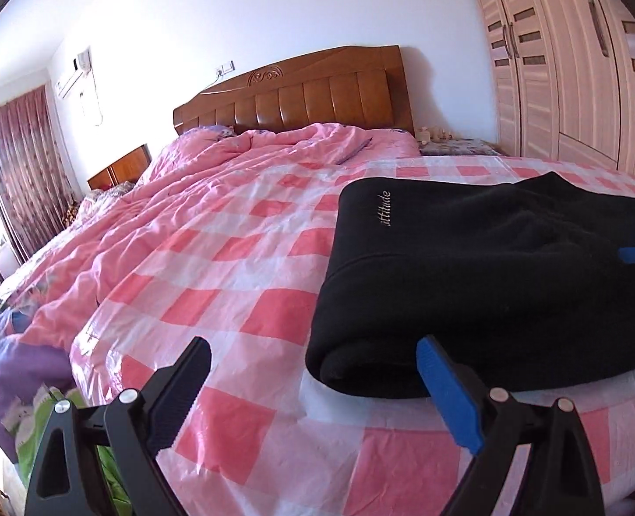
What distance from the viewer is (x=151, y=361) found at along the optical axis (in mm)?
199

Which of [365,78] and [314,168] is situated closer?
[314,168]

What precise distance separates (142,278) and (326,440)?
31.3 centimetres

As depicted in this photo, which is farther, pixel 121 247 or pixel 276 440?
pixel 121 247

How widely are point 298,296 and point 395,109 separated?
5.349 ft

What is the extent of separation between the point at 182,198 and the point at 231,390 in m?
0.726

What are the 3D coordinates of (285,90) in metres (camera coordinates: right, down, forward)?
(-0.205, -1.099, 1.506)

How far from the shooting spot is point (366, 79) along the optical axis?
1.343 m

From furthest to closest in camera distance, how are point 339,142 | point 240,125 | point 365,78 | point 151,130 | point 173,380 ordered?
point 151,130
point 240,125
point 365,78
point 339,142
point 173,380

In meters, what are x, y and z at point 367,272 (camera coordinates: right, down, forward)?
(0.028, 0.008, 0.147)

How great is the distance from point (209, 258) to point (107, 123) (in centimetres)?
320.1

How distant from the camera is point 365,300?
0.136 metres

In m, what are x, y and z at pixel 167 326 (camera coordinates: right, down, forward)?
(-0.151, 0.068, 0.236)

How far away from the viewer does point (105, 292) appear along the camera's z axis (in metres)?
0.377

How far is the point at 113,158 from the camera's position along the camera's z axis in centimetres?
230.2

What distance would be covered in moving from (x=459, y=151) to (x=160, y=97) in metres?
2.426

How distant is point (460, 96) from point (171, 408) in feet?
6.428

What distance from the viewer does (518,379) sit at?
11.2 cm

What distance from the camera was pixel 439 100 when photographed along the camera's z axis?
1.416m

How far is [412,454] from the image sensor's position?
112 mm

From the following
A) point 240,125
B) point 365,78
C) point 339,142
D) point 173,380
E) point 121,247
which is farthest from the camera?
point 240,125

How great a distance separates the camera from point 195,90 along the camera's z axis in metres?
1.730

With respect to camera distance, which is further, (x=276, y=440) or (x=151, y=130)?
(x=151, y=130)
